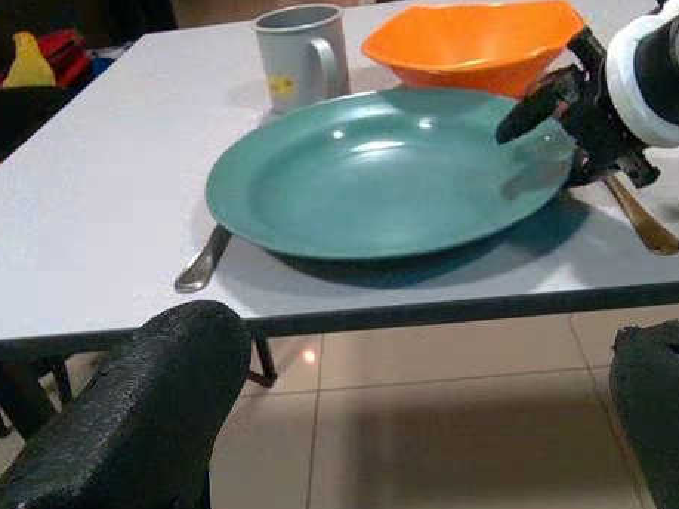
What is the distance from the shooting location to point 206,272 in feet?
1.23

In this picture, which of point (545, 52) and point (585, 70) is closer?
point (585, 70)

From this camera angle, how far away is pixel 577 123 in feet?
1.02

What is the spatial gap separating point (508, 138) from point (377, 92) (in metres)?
0.14

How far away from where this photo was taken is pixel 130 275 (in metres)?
0.39

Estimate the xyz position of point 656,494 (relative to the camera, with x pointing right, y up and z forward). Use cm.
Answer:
(4.6, -3.5, 8.3)

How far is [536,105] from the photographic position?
1.118 ft

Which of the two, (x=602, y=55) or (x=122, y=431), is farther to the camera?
(x=602, y=55)

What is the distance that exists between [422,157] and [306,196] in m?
0.09

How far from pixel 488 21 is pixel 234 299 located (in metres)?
0.39

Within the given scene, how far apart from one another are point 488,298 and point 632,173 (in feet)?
0.34

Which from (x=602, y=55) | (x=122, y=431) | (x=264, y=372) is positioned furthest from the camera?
(x=264, y=372)

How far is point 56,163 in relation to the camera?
0.56 meters

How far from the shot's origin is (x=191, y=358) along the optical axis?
0.08m

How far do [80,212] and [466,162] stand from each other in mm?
291

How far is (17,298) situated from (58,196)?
0.14 m

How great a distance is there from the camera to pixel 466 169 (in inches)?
16.77

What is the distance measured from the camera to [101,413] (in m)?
0.07

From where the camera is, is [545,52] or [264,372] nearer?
[545,52]

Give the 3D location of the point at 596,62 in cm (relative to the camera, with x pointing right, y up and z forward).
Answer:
(13.4, 9.9, 31.2)

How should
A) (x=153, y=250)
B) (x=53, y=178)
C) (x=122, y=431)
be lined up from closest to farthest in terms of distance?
(x=122, y=431), (x=153, y=250), (x=53, y=178)

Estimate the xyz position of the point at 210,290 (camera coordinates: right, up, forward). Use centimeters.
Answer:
(-7.5, -2.2, 35.9)

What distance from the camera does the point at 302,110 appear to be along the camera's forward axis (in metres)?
0.48
